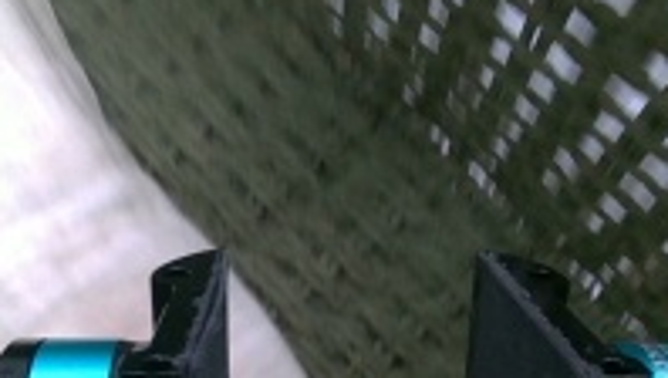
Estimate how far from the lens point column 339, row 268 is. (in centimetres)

Point column 339, row 268 appears at a camera distance of 17.9 centimetres.

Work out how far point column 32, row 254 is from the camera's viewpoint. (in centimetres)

The range from the camera to point column 32, row 254 is 17.5 centimetres.

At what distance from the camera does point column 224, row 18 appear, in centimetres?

Looking through the camera, point column 224, row 18 is about 20.2 centimetres away.

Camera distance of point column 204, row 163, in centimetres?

Relative to the camera, point column 204, row 163 sits at a depth of 18.7 centimetres.

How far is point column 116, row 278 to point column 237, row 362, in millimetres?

The straight-line distance between point column 116, row 278 and point column 237, row 362 is 37 millimetres.

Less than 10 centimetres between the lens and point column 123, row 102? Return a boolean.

false

